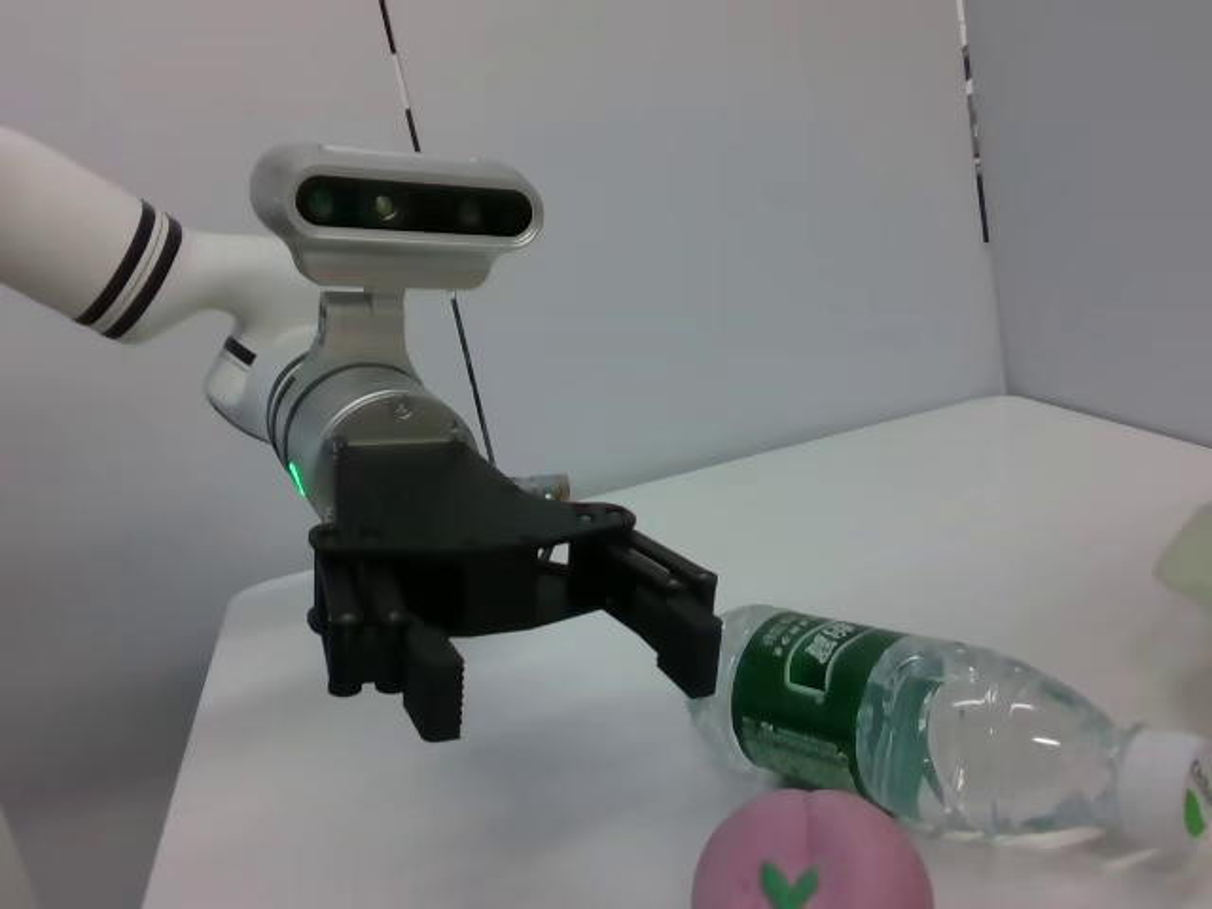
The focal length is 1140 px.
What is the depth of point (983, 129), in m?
0.832
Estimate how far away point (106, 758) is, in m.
0.822
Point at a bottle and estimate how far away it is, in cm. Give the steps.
Location: (957, 737)
Opposite edges: (930, 826), (984, 649)
Span in pixels = √((984 - 930)² + (826 - 649)²) = 185 px
True span ≈ 5.9 cm
Distance from the camera = focal length × true span / span in pixels = 1140 × 5.9 / 185 = 36.4 cm
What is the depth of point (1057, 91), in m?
0.742
